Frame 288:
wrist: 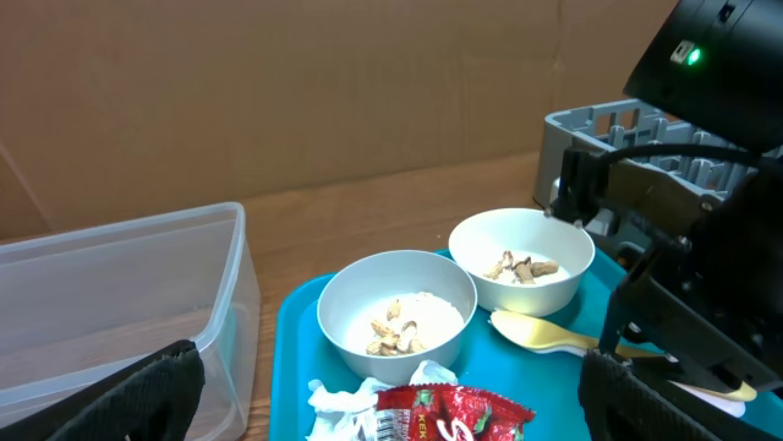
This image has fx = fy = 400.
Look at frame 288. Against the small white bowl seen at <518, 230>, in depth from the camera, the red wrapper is closer.
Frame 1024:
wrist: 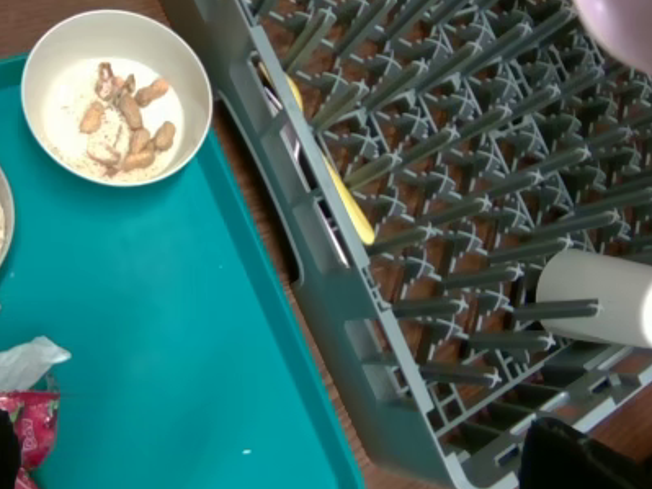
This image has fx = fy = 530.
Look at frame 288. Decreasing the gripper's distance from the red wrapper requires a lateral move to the right.
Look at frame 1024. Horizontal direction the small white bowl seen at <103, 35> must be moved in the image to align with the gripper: right.
